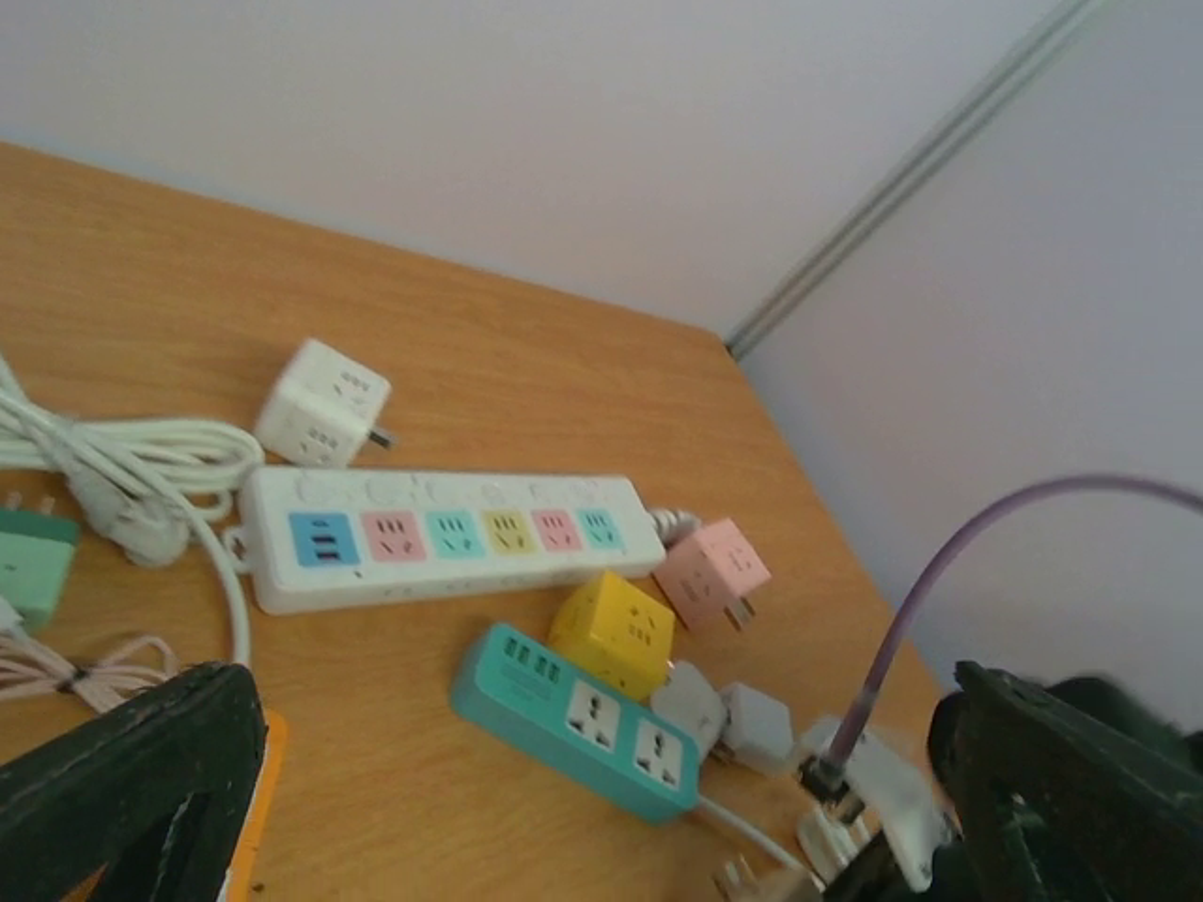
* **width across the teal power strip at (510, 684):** 55 mm
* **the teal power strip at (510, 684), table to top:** 31 mm
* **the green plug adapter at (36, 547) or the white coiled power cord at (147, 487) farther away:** The white coiled power cord
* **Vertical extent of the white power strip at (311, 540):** 31 mm
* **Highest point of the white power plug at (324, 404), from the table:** 57 mm
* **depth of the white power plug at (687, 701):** 504 mm
